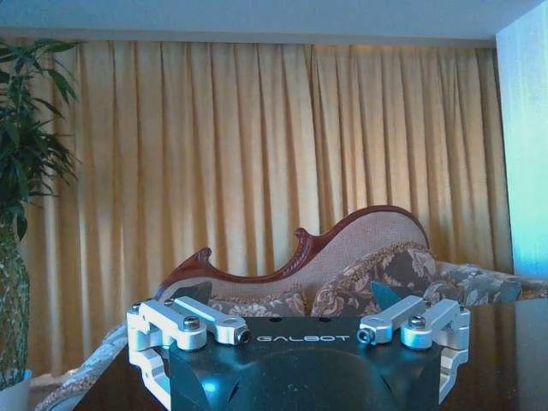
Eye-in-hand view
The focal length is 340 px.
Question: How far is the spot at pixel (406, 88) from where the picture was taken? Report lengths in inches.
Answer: Depth: 107.8 in.

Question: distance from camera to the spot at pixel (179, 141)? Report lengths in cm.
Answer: The camera is 242.0 cm from the spot at pixel (179, 141).

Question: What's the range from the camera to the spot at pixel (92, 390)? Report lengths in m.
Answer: Roughly 0.523 m from the viewpoint.

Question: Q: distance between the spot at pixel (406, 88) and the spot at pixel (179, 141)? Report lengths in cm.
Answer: That's roughly 185.5 cm.

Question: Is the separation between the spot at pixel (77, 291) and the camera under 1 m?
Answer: Nope

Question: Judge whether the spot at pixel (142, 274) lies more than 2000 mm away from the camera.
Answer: Yep

